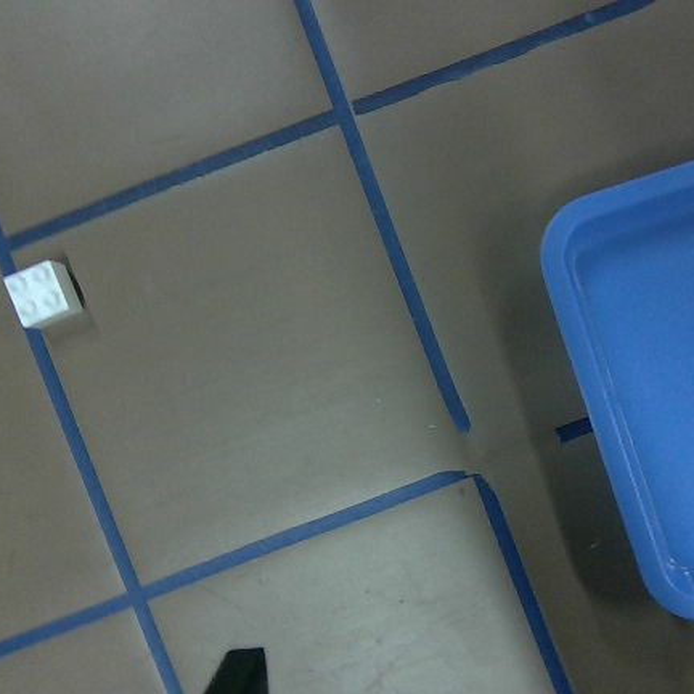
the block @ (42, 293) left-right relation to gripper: Left.
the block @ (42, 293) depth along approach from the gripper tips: 0.32 metres.
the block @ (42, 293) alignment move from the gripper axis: 0.26 metres left and 0.08 metres up.
